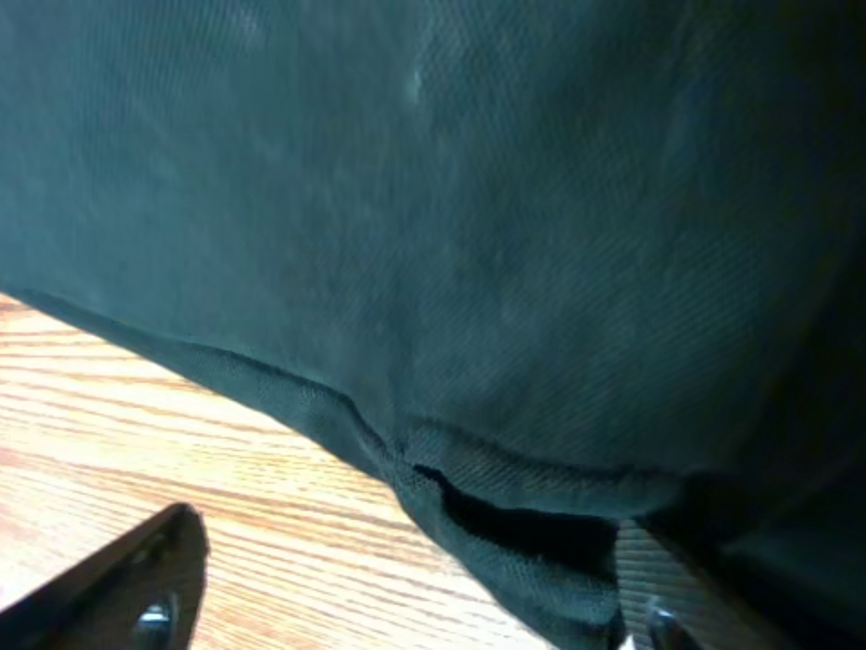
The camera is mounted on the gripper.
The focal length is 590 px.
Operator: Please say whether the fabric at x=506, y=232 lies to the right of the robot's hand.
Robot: Yep.
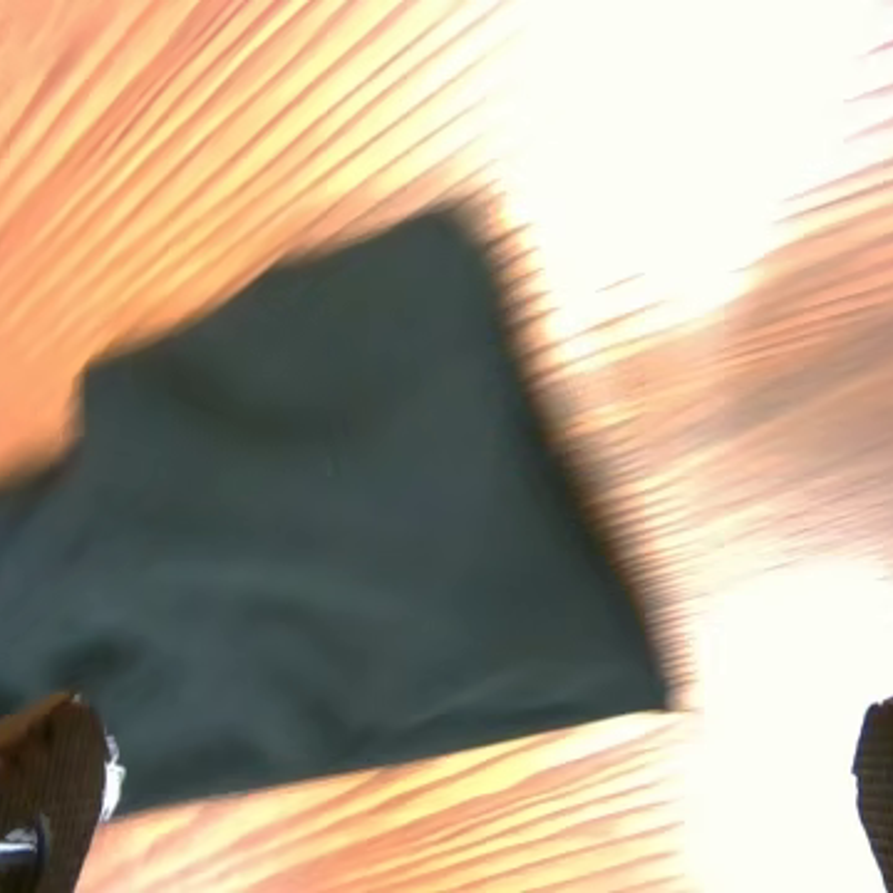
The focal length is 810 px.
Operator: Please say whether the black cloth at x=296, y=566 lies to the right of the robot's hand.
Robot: Nope.
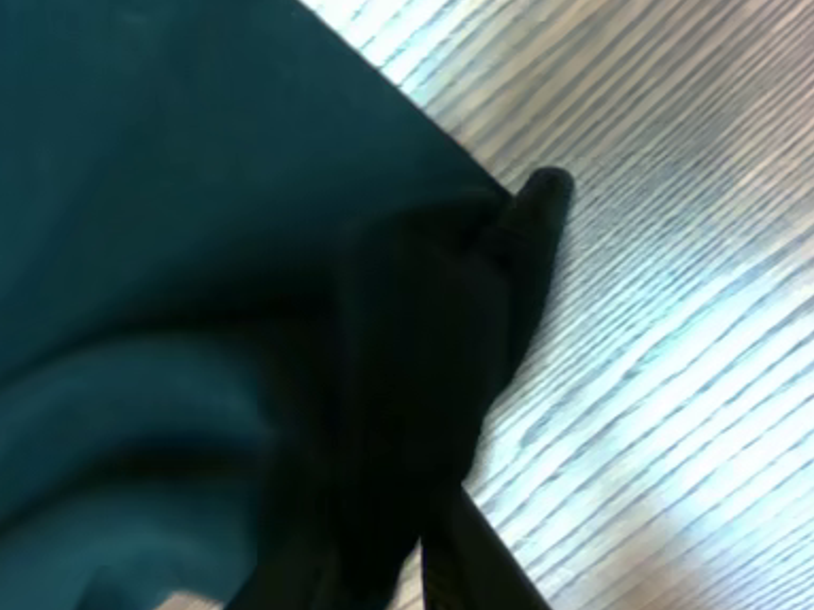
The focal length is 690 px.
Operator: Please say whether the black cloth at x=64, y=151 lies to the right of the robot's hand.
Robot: Nope.
